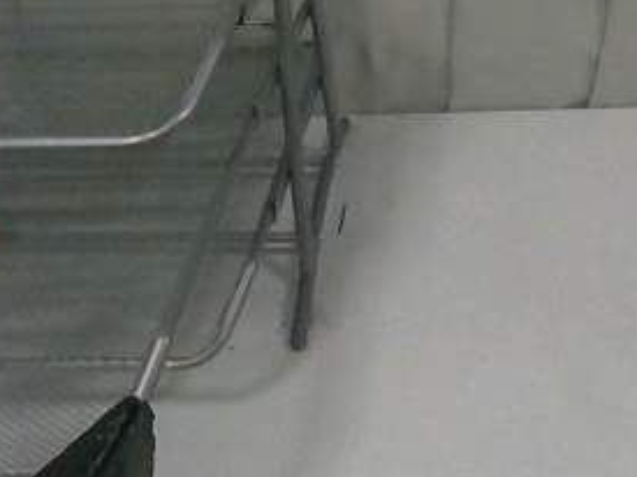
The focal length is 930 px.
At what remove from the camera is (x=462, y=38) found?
2.323 feet

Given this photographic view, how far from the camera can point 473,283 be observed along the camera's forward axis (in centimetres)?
56.6

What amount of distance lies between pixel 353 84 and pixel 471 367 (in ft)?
1.044

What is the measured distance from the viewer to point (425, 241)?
0.608 m

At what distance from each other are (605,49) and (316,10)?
9.43 inches

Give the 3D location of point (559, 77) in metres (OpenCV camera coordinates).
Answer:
(0.195, -0.131, 0.727)

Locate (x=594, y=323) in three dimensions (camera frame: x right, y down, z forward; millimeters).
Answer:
(160, 49, 525)

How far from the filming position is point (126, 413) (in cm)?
9.7

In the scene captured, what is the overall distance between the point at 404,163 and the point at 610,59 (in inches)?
7.31

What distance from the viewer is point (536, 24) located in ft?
2.293

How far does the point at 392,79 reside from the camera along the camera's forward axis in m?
0.747

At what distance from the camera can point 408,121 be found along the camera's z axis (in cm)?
75.7

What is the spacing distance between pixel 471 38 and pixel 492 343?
288 millimetres

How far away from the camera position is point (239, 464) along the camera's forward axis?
46.4cm

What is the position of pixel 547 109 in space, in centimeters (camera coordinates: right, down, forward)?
(19.1, -10.7, 75.1)

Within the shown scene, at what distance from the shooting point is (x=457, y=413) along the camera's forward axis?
477 millimetres

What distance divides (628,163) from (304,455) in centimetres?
35.4
